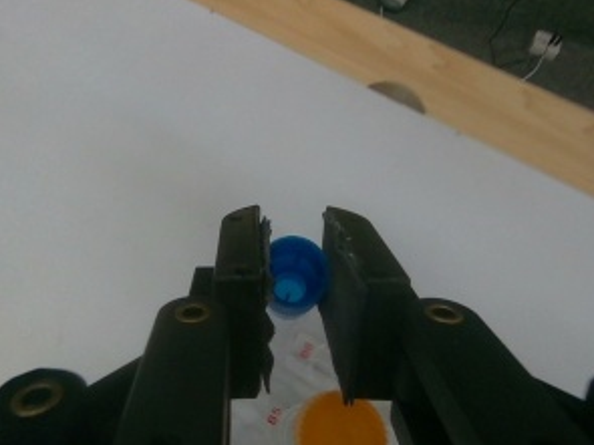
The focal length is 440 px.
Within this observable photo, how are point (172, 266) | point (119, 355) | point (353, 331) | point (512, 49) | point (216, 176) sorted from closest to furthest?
1. point (353, 331)
2. point (119, 355)
3. point (172, 266)
4. point (216, 176)
5. point (512, 49)

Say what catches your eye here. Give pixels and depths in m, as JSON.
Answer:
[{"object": "blue-capped tube", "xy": [297, 276], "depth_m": 0.090}]

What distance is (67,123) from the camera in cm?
26.6

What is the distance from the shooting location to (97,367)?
0.207m

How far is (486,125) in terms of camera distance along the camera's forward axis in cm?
33.9

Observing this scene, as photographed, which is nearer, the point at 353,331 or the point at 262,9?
the point at 353,331

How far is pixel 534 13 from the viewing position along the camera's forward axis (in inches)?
54.57

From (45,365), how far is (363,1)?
4.506 ft

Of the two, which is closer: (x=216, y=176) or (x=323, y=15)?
(x=216, y=176)

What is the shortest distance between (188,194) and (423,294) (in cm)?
14.6

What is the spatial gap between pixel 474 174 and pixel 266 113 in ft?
0.456

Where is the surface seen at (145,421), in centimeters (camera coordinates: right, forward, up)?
(-1.7, 4.9, -2.3)

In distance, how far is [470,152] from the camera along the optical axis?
0.301 meters

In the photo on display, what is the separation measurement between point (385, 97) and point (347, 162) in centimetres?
6.3

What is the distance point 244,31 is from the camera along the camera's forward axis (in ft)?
1.056

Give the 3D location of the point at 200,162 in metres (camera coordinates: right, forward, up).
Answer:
(-0.060, 0.268, 0.038)

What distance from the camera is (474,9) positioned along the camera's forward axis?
136.4 centimetres

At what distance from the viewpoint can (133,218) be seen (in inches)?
9.63
